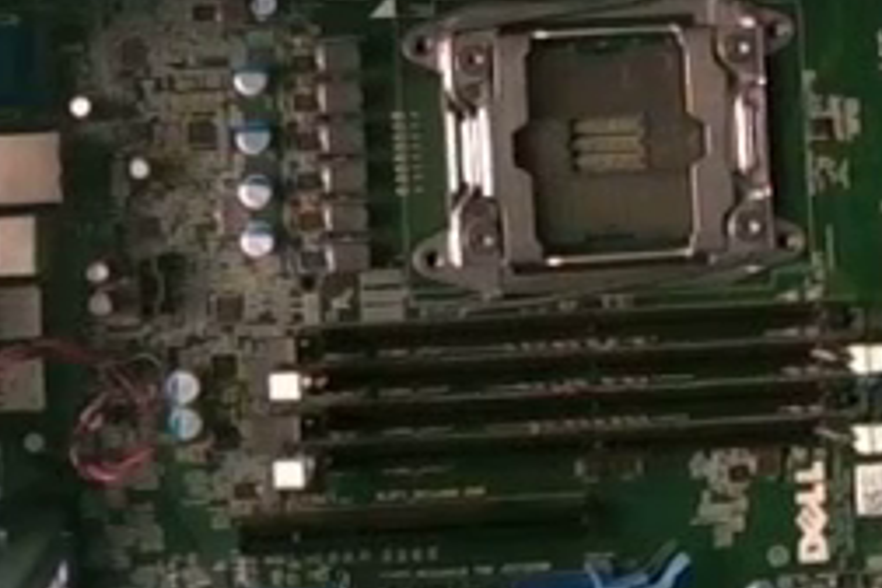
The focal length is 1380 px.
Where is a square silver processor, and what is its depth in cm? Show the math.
Location: (603, 120)
Edges: (449, 153), (767, 132)
Apparent size = sqrt((767 - 449)**2 + (153 - 132)**2) = 319 px
Actual size ~ 8.4 cm
Distance from the camera = focal length * actual size / apparent size = 1380 * 8.4 / 319 = 36.3 cm
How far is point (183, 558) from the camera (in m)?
0.357
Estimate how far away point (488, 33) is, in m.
0.358
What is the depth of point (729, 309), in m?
0.360
